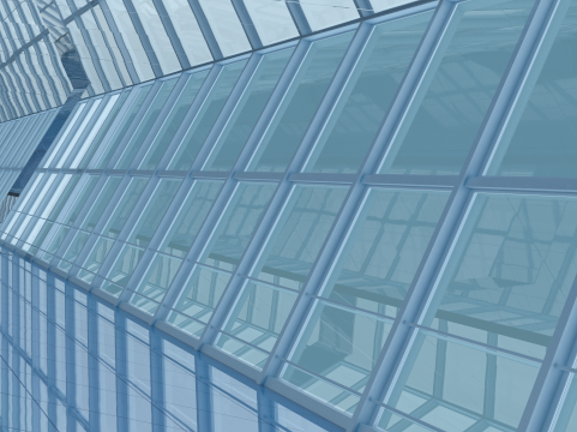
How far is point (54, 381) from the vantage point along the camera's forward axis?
303 inches

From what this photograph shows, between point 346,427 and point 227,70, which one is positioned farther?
point 227,70

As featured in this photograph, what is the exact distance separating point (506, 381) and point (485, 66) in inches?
470

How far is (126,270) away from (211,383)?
874 inches

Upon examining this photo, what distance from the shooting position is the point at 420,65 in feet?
38.0

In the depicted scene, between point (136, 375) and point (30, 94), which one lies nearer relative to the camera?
point (136, 375)

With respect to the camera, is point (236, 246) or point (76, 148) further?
point (236, 246)

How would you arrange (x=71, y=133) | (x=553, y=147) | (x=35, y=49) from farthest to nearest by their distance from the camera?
1. (x=553, y=147)
2. (x=71, y=133)
3. (x=35, y=49)

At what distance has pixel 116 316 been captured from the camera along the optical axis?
48.2 ft

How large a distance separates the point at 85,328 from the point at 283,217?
21528 mm

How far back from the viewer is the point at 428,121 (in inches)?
1569

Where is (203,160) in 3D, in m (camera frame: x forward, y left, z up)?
(16.94, 1.38, 0.90)

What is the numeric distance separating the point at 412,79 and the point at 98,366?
4741 millimetres

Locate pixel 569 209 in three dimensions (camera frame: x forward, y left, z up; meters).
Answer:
(44.93, -11.58, 0.50)

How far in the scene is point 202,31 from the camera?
15.2 m

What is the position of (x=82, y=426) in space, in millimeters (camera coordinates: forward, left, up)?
(6325, 1201, -1168)

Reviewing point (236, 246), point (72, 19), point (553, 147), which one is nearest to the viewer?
point (72, 19)

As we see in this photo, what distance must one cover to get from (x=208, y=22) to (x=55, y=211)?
26993 millimetres

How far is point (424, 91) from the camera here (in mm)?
39973

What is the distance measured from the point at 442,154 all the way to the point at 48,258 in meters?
15.1

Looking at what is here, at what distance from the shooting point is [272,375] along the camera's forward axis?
1102cm

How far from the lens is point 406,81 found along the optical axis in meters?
11.5

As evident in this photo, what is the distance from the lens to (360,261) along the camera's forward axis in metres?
36.1
